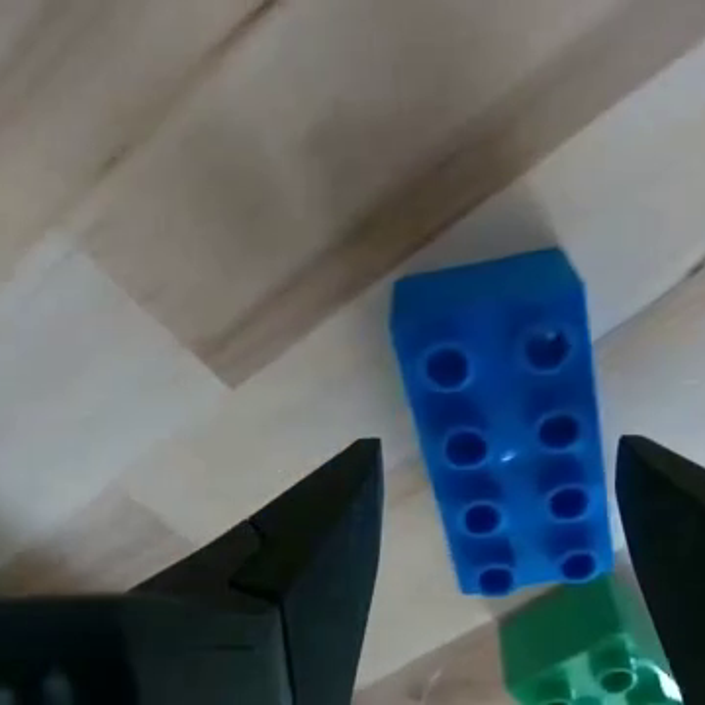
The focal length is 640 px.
1. If the items were numbered upward starting from the bottom of the picture, which of the small blue studded plastic brick at (x=488, y=320) or the block at (x=580, y=645) gets the smaller number?
The block
2. With the least rotation, the arm should get the block at (x=580, y=645) off the edge of the image. Should the camera yaw left or right?
Left
